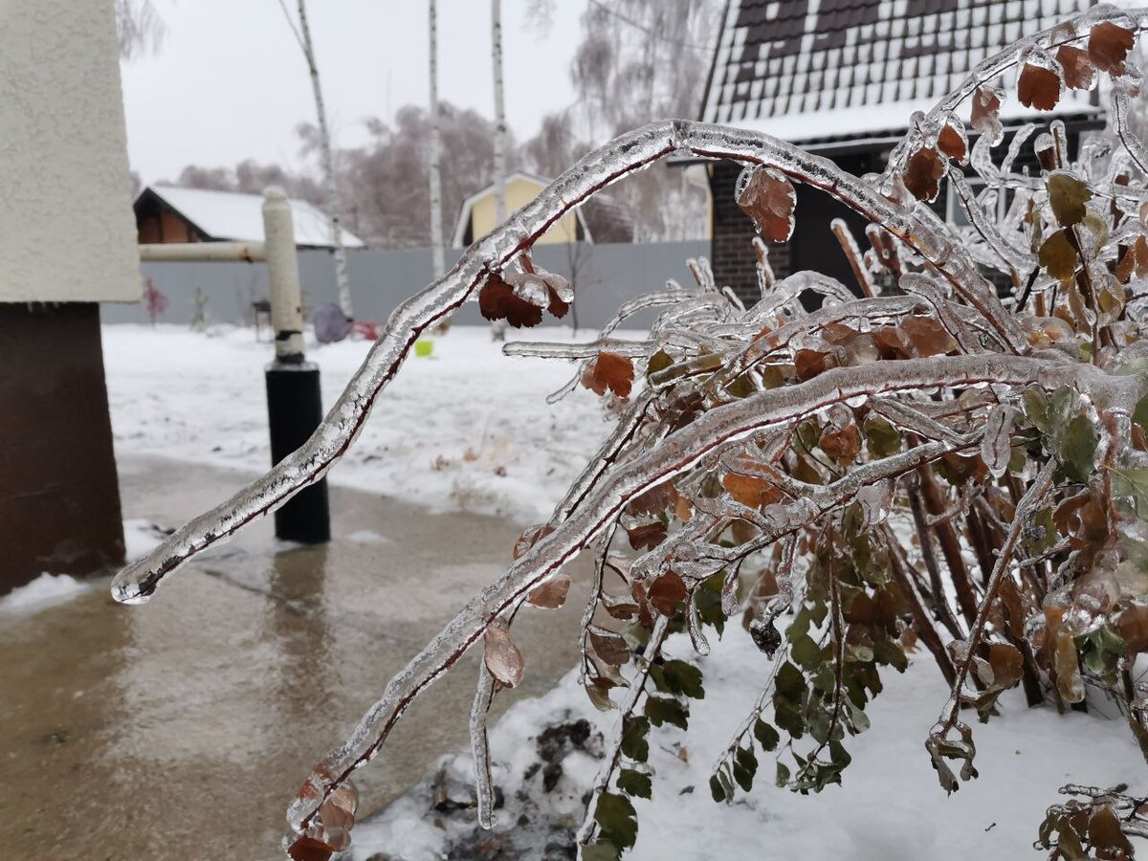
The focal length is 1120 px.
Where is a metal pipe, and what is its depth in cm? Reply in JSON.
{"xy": [291, 373], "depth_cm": 365.7}
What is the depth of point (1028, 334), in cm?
227.4
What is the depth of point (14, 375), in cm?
334.9
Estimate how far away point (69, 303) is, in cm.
343.0
